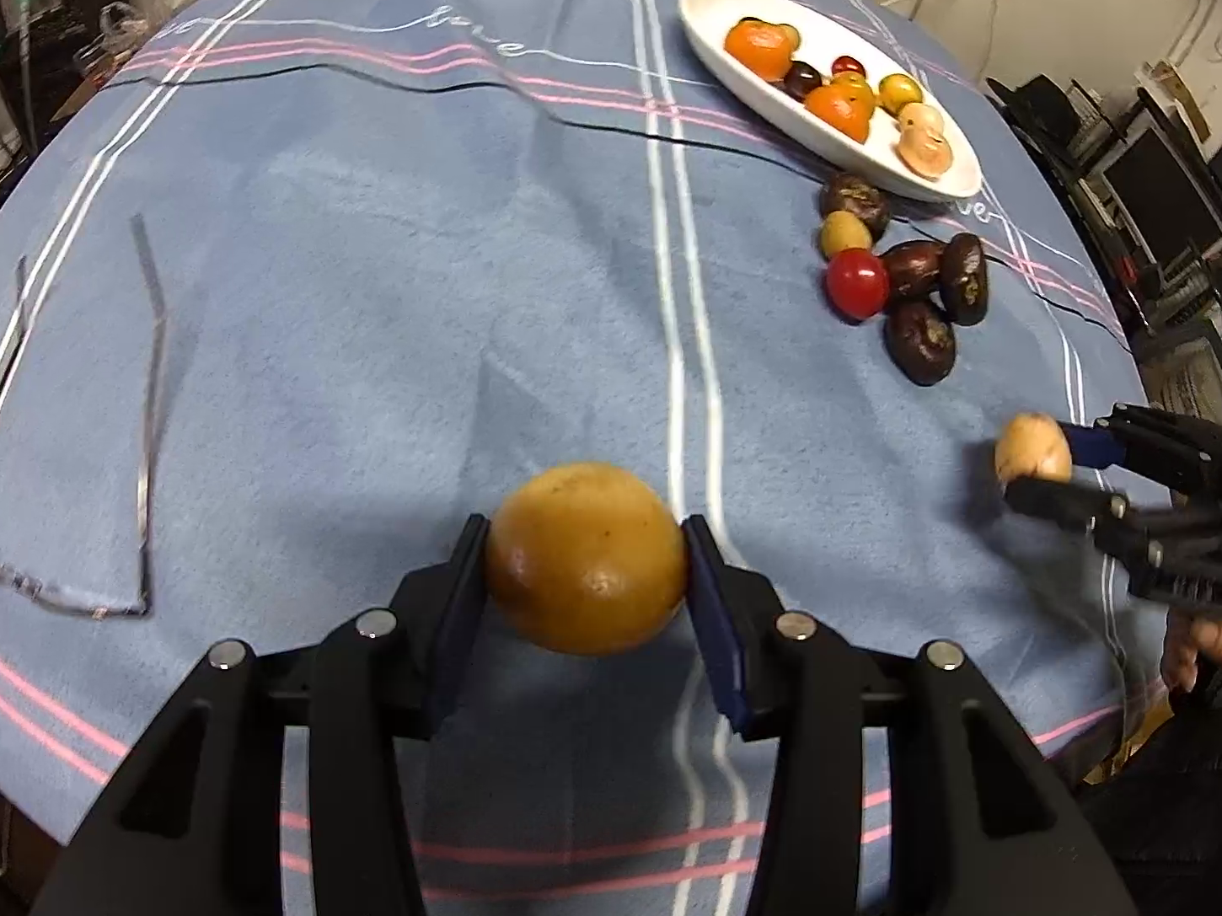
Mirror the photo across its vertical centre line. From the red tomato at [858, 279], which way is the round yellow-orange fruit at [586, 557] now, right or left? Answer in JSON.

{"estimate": "right"}

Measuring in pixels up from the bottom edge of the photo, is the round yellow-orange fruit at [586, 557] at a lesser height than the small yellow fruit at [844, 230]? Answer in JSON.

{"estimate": "yes"}

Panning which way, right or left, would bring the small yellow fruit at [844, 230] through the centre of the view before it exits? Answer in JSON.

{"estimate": "right"}

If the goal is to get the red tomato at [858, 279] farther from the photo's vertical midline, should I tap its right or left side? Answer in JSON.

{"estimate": "left"}

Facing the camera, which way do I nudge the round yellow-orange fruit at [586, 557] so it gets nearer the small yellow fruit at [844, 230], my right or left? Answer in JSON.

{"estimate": "left"}

